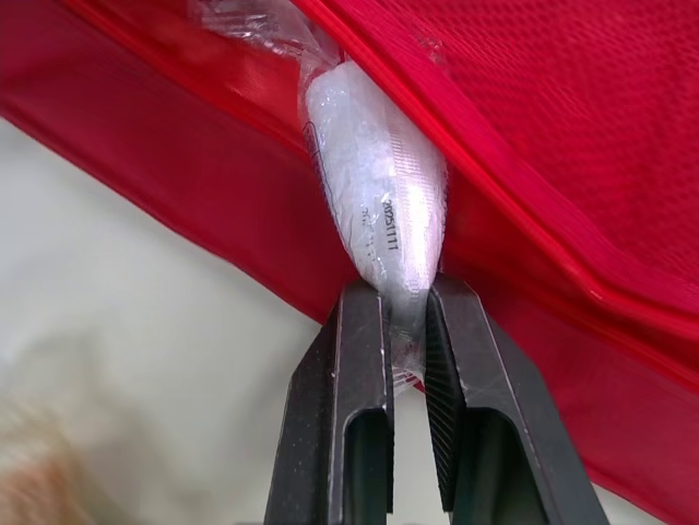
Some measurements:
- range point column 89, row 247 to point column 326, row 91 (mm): 68
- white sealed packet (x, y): column 371, row 185
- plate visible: No
